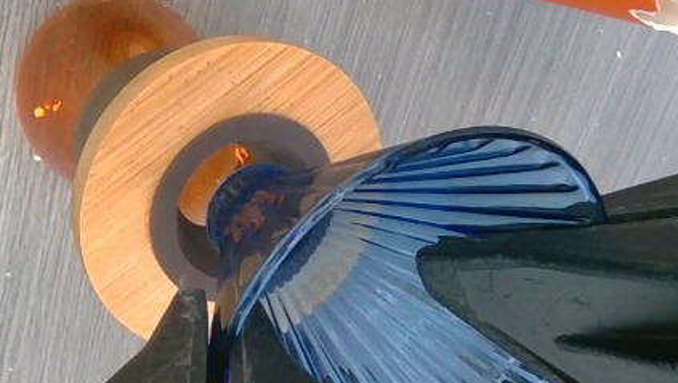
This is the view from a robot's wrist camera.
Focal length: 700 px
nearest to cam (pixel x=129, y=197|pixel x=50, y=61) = pixel x=129, y=197
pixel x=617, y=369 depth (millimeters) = 150
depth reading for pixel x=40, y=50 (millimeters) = 285
